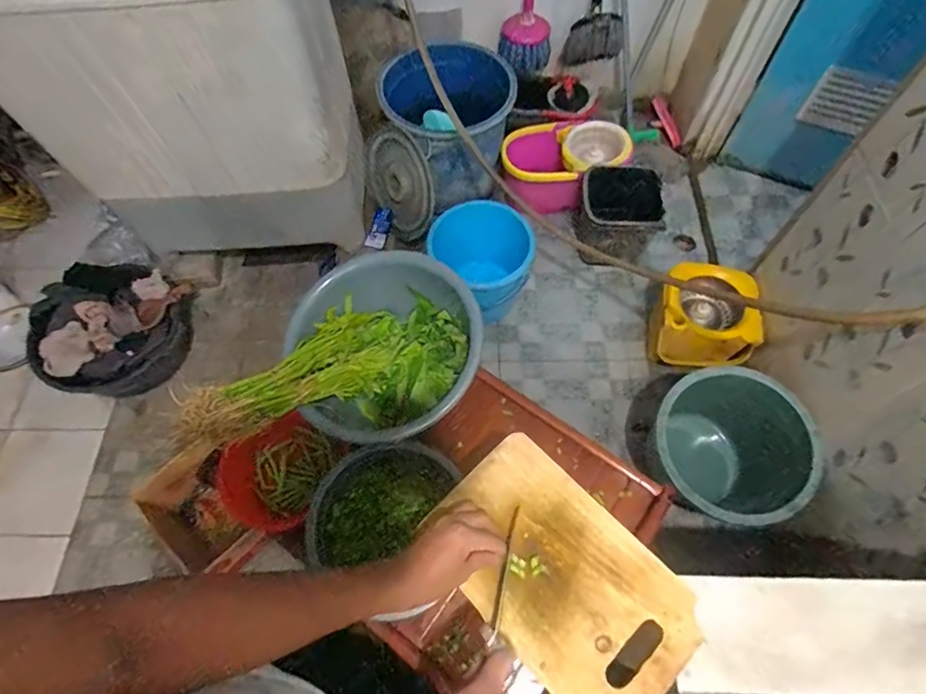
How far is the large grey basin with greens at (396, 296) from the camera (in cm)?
78.9
